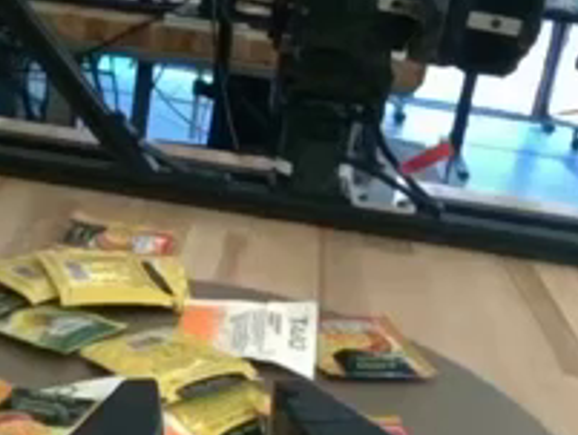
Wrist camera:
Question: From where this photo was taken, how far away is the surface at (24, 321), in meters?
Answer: about 0.489 m

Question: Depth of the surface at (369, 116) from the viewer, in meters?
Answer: about 0.752 m

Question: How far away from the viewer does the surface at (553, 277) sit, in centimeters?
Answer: about 73.7 cm

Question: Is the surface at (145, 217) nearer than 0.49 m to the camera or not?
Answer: no

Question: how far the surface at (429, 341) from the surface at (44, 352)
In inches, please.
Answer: about 9.4 in

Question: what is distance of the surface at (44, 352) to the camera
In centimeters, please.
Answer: about 47.2 cm

